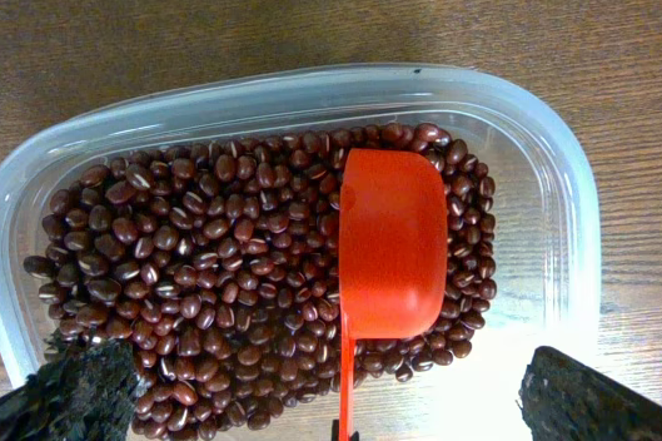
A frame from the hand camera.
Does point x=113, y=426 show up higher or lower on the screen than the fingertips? Lower
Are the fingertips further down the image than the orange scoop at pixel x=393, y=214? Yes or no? Yes
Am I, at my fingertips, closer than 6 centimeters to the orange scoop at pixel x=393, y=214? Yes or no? Yes
